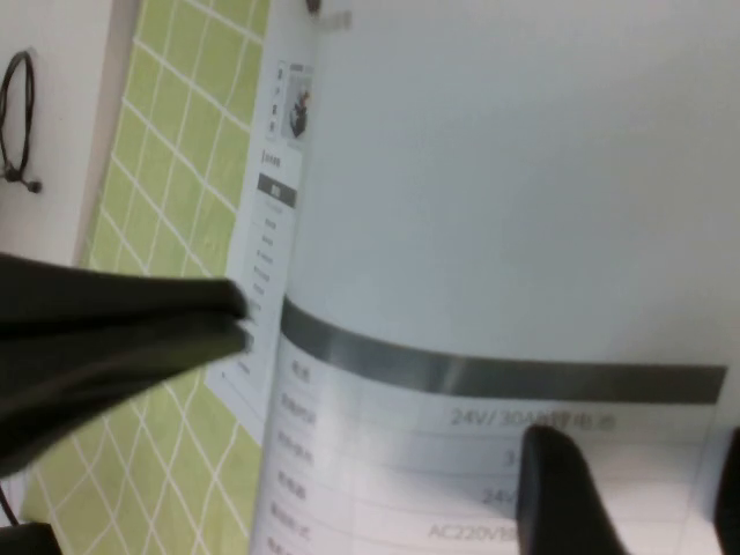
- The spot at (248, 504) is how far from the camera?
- Close to 12.8 in.
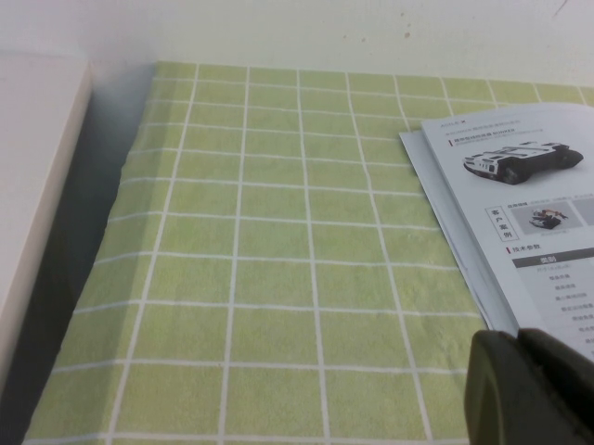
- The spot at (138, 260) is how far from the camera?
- Close to 14.3 in.
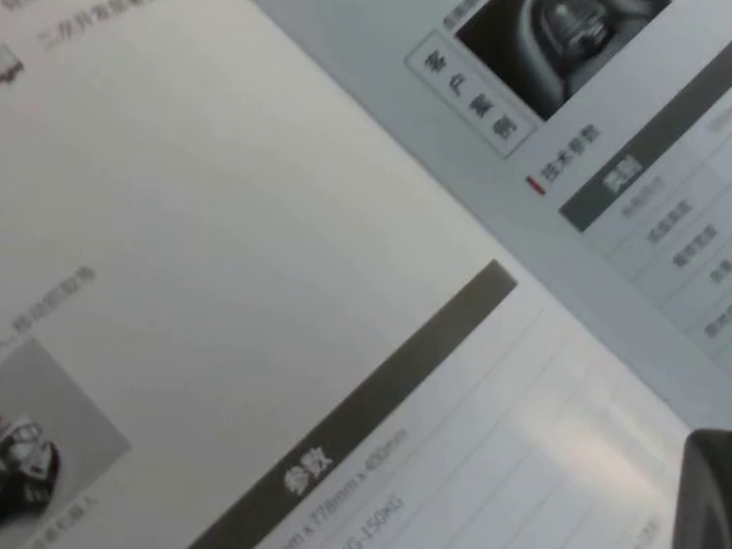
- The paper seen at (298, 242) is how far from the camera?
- Close to 7.1 in.
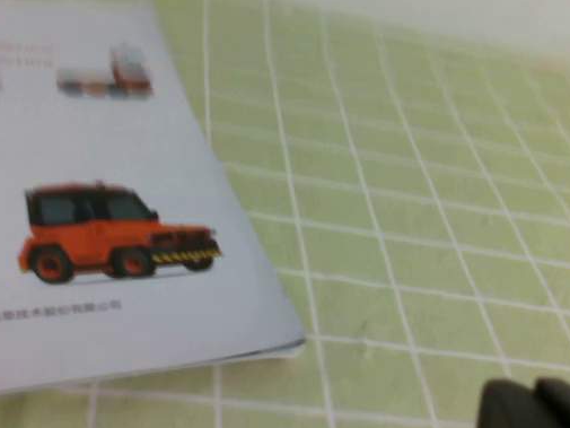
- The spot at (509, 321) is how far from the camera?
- Close to 13.6 in.
